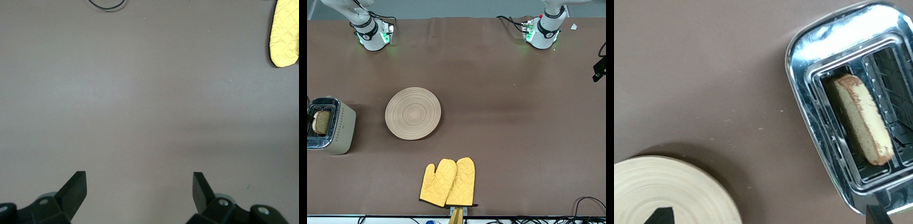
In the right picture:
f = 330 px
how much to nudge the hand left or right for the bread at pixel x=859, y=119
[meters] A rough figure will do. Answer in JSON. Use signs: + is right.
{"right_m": 0.09}

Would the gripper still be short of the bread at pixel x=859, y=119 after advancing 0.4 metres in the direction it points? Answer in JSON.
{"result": false}

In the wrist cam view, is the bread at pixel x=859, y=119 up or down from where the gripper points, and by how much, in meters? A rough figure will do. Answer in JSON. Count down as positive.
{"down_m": -0.01}

